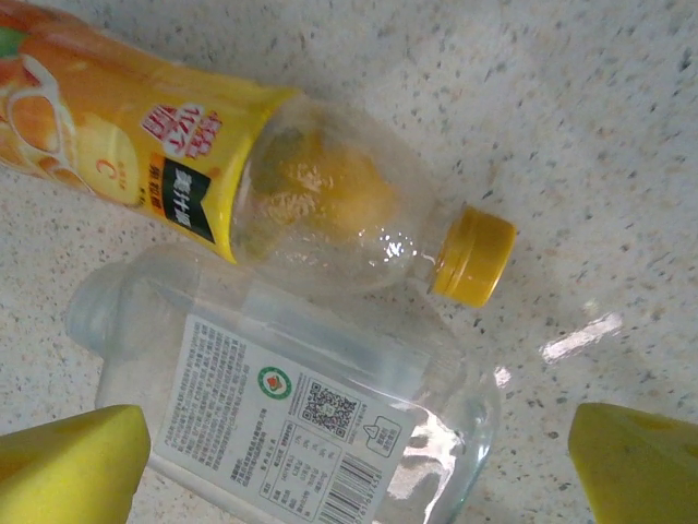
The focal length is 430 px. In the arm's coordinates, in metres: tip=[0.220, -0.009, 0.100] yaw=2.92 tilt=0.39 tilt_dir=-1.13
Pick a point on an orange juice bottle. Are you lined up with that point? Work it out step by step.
Orange juice bottle: at (164, 120)
Going straight down, the gripper lands at: (408, 315)
Gap right in the picture ≈ -0.066 m
Gap up in the picture ≈ 0.073 m
Picture right, in the arm's axes = (cos(yaw), sin(yaw)) = (cos(2.92), sin(2.92)) = (-0.976, 0.220)
Picture up, in the arm's axes = (-sin(yaw), cos(yaw)) = (-0.220, -0.976)
Move = gap right · picture right + gap up · picture up = -0.066 · (-0.976, 0.220) + 0.073 · (-0.220, -0.976) = (0.048, -0.086) m
Target = tip + move = (0.220, -0.009) + (0.048, -0.086) = (0.268, -0.095) m
Length of the move = √(0.048² + (-0.086)²) = 0.098 m
Lined up (within 0.02 m)? 0.098 ≥ 0.02, so no
